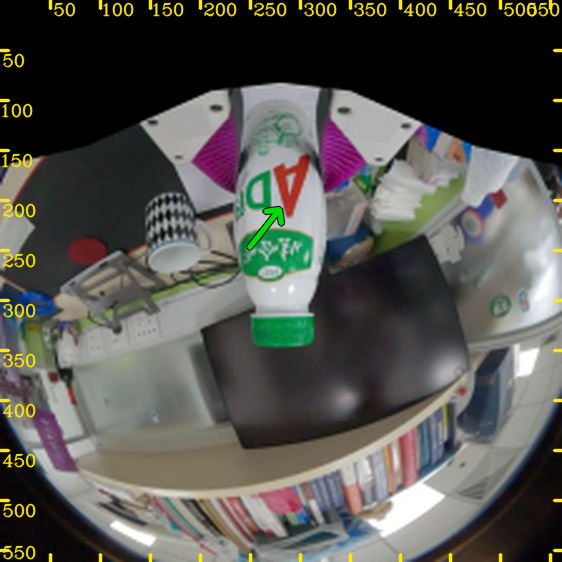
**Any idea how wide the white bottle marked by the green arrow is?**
4.5 centimetres

